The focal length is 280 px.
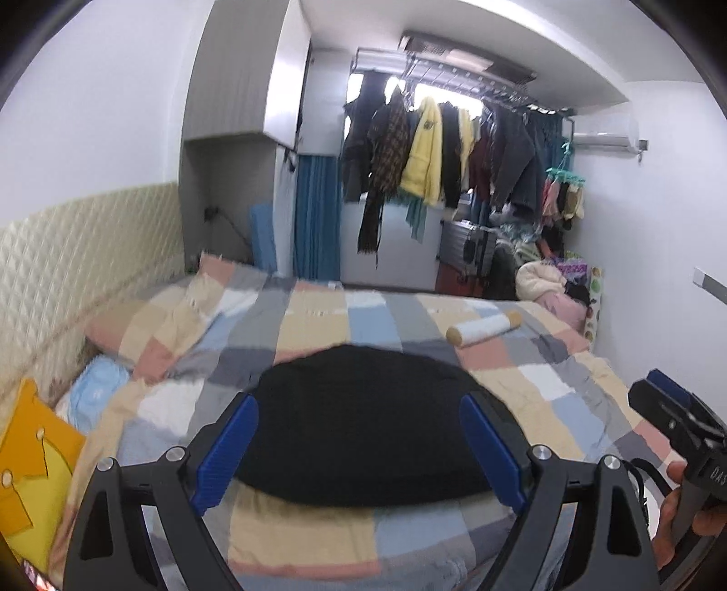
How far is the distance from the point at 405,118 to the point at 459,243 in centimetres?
122.5

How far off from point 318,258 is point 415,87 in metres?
1.794

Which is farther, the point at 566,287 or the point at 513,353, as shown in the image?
the point at 566,287

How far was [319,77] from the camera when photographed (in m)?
1.686

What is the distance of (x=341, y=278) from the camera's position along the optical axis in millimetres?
2711

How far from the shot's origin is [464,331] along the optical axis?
0.877 m

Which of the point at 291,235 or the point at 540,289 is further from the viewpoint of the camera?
the point at 291,235

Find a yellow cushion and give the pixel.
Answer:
(32,464)

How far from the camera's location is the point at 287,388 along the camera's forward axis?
1.519 ft

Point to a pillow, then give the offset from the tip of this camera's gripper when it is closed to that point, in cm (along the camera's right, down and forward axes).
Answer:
[150,328], offset (-63.8, -0.3, 55.2)

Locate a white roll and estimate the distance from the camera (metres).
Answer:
(484, 328), 0.931 metres

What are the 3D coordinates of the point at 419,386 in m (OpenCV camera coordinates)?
(0.111, 0.128, 0.503)

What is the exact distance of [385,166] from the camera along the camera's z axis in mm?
1301

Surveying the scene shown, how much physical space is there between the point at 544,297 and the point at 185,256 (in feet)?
7.819

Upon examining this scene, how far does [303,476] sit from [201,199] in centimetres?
164.2

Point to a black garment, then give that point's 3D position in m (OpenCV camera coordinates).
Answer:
(364, 414), at (0.008, 0.150, 0.417)

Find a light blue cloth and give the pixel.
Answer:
[98, 387]

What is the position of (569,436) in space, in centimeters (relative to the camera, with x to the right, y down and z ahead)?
(55.0, 31.2, 52.9)

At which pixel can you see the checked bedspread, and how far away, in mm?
(318, 318), 1000 mm

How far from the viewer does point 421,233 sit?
2023 millimetres

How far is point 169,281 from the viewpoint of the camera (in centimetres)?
101.8

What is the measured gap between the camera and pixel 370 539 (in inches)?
13.47

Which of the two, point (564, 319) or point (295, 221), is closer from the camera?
point (564, 319)
